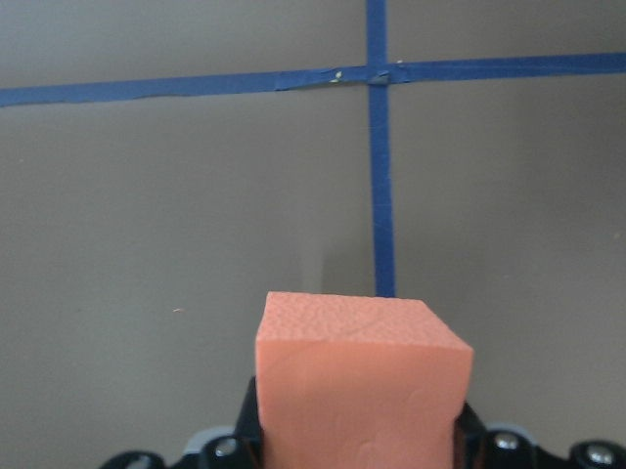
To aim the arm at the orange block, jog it 0.2 cm right and 2.4 cm up.
